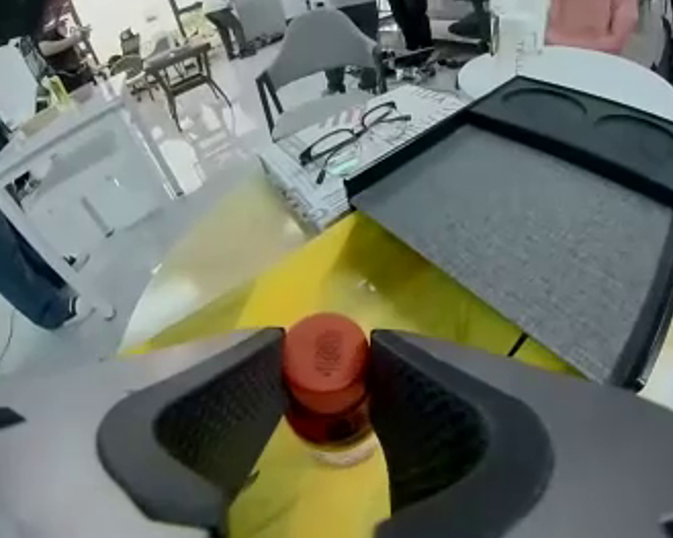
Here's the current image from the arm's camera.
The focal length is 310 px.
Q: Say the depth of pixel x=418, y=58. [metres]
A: Approx. 2.058 m.
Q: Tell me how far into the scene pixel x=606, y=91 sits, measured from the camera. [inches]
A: Approx. 18.2 in.
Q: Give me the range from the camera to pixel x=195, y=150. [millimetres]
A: Approx. 2356 mm.
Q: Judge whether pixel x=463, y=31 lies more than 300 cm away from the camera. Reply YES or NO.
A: NO.
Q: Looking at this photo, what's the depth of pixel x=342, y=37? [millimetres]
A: Approx. 1060 mm.
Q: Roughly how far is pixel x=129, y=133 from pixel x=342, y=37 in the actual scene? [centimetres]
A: Approx. 94.7 cm.
